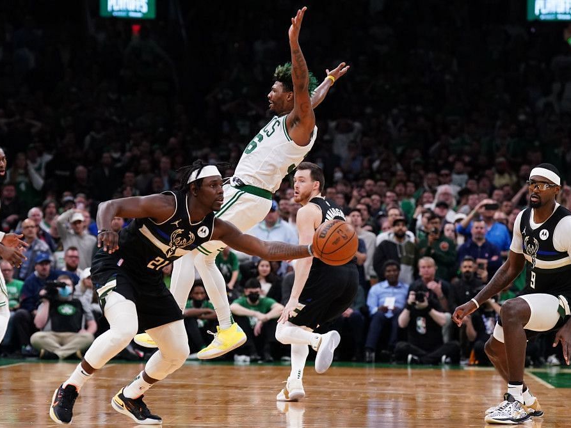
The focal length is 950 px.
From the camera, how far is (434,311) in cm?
1357

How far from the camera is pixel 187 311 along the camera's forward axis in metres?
13.7

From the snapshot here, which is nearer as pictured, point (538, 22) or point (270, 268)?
point (270, 268)

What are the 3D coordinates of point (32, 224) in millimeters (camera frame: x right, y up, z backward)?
(-3882, -157, -14458)

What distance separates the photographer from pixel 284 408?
324 inches

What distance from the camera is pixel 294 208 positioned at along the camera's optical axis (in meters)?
15.4

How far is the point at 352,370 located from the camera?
479 inches

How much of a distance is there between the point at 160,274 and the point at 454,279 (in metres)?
7.74

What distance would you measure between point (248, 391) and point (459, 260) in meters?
5.87

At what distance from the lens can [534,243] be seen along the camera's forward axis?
26.0 ft

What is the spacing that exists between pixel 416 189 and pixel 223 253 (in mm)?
4339

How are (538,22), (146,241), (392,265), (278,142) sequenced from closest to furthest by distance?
(146,241) → (278,142) → (392,265) → (538,22)

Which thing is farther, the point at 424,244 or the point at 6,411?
the point at 424,244

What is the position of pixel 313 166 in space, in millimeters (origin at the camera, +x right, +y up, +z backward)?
(276, 466, -9180)

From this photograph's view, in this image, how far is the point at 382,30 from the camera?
22320 mm

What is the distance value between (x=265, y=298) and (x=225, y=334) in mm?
5421

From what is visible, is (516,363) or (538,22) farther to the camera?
(538,22)

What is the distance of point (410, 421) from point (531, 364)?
21.8ft

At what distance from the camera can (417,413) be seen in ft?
26.3

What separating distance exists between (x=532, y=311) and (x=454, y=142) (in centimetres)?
1142

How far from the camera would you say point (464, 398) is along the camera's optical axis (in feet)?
30.2

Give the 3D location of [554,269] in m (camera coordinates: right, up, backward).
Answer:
(2.22, -0.46, -7.88)

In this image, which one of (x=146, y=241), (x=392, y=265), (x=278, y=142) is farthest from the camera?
(x=392, y=265)
